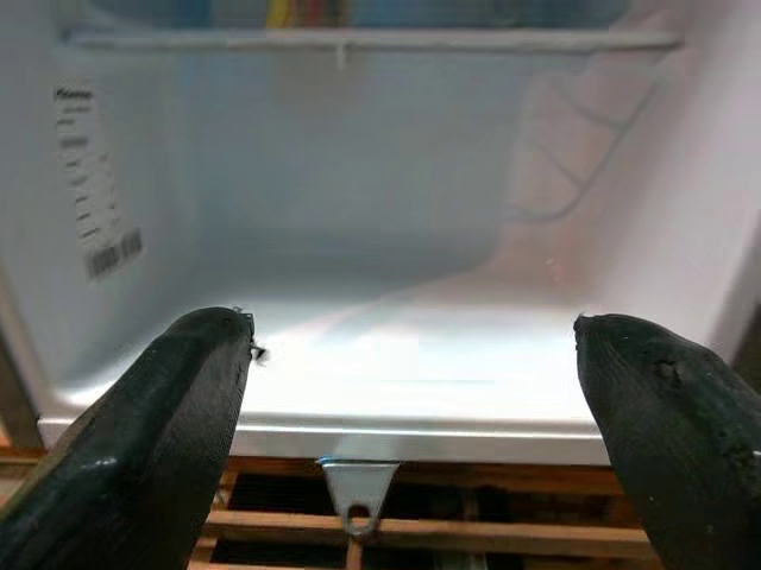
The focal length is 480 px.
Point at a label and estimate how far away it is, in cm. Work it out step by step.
Location: (109, 242)
Edges: (67, 82), (117, 267)
Apparent span = sqrt((117 - 67)**2 + (267 - 82)**2) = 192 px
Real span ~ 11.4 cm
Distance from the camera = focal length * real span / apparent span = 480 * 11.4 / 192 = 28.5 cm
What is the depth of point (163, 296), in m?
0.363
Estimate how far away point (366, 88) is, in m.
0.382
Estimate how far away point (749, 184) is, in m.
0.217
